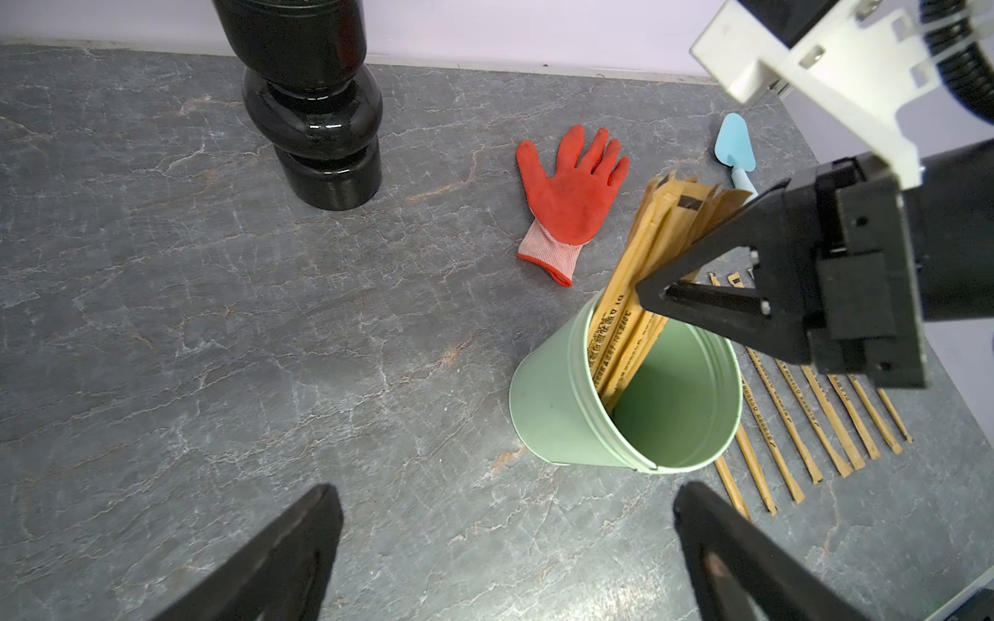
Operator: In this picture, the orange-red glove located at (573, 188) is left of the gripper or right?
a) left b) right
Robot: b
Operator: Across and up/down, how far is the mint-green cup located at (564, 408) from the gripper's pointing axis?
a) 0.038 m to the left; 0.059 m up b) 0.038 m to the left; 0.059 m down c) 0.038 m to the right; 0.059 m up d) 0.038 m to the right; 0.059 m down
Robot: d
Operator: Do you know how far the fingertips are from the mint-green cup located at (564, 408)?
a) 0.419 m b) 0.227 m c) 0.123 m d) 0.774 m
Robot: c
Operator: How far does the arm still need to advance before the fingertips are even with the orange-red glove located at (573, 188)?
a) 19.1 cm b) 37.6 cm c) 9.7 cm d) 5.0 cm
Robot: b
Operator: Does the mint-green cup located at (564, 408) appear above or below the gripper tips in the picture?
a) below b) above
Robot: b
